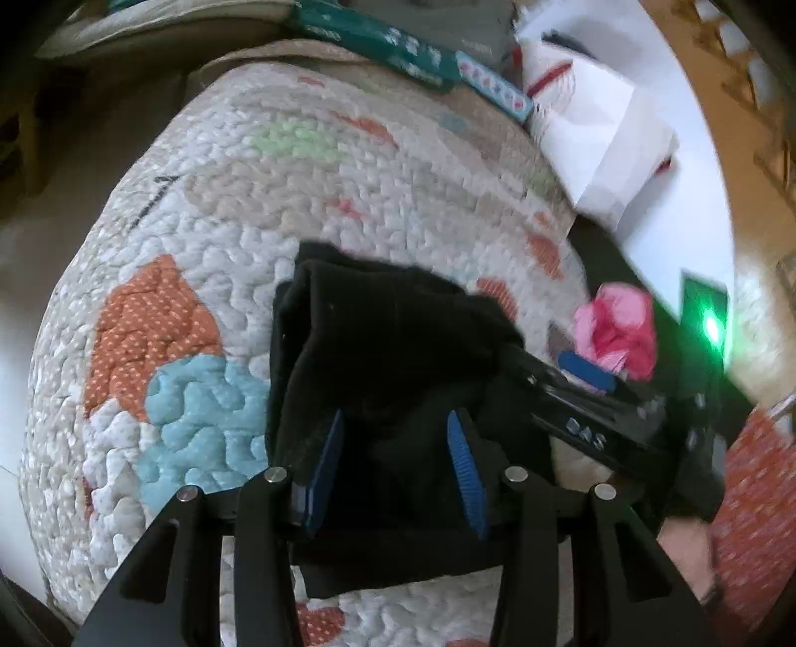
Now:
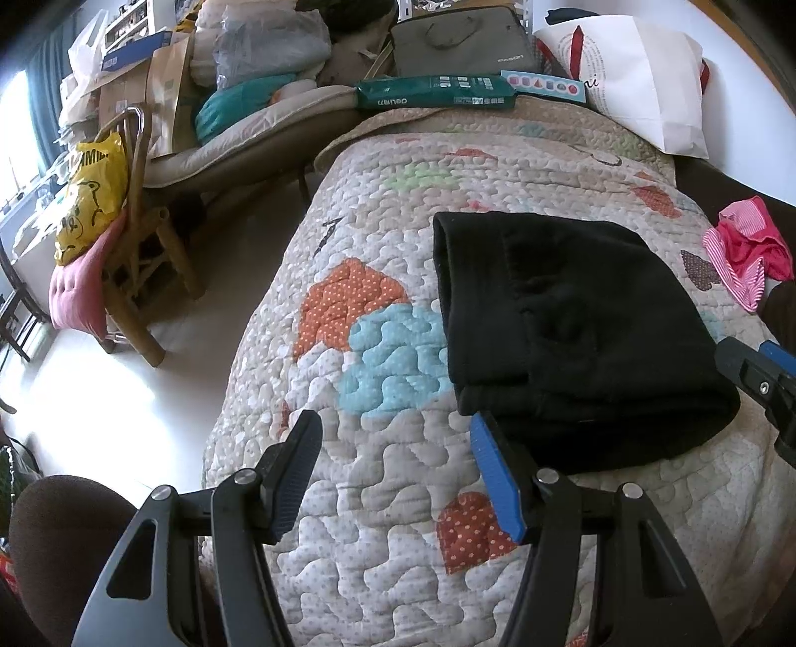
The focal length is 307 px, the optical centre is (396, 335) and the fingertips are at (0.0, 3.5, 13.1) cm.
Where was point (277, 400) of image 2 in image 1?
[75, 468]
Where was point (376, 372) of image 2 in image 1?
[177, 460]
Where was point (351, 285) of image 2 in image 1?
[157, 307]
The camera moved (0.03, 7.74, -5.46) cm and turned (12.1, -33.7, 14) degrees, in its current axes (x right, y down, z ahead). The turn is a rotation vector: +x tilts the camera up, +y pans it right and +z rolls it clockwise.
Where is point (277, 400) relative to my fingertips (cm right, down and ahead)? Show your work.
Match in image 1: (75, 468)
Lens distortion: too large to triangulate
Estimated depth ≈ 18.0 cm
Right of the camera ≈ -7.5 cm
Down from the camera ≈ 4.1 cm
From the fingertips = (right, down, depth) - fingertips = (-7.5, 4.1, 18.0) - (0.0, 3.5, 13.1) = (-7.5, 0.6, 4.9) cm
Between the fingers? no
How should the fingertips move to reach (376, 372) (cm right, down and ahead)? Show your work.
Match in image 1: (177, 460)
Lens distortion: too large to triangulate
Estimated depth ≈ 18.1 cm
Right of the camera = (x - centre x) × depth / focal length = (376 - 396) × 18.1 / 307 = -1.2 cm
Down from the camera = (y - centre y) × depth / focal length = (372 - 335) × 18.1 / 307 = 2.2 cm
From the fingertips = (right, down, depth) - fingertips = (-1.2, 2.2, 18.1) - (0.0, 3.5, 13.1) = (-1.2, -1.3, 5.0) cm
Between the fingers? no
